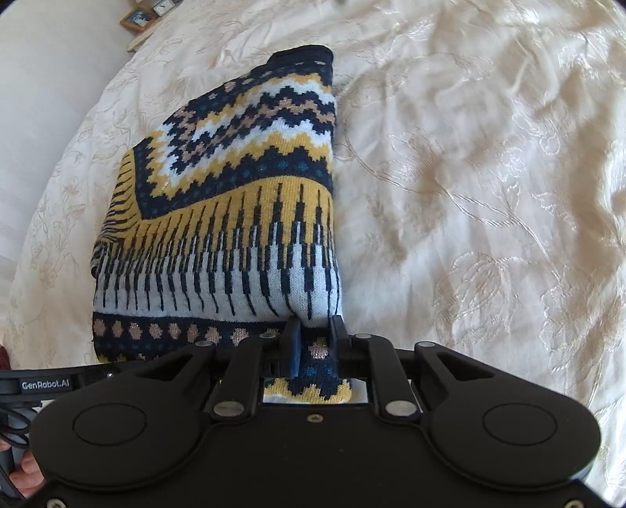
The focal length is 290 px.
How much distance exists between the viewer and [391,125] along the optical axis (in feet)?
0.619

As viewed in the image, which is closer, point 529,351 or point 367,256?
point 529,351

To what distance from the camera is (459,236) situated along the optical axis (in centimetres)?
14.8

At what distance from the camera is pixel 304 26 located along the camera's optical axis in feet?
0.892

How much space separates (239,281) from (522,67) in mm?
278

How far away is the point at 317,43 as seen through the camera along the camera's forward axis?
0.244 m

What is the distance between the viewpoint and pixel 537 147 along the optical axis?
141mm

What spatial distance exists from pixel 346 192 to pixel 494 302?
11.2cm

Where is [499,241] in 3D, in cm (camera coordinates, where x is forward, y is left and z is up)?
(13.8, -10.1, 0.8)

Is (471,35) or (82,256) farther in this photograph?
(82,256)

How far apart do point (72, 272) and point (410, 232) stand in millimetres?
386

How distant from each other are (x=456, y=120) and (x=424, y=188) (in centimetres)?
6.1

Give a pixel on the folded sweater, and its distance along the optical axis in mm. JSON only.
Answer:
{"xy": [243, 203], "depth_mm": 171}

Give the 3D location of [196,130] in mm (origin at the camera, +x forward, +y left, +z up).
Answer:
(230, 106, 113)

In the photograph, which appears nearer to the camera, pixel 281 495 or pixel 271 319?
pixel 281 495

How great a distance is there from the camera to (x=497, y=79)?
16.6cm

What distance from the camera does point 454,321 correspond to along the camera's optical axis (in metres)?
0.135

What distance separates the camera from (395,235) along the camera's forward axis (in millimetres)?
165
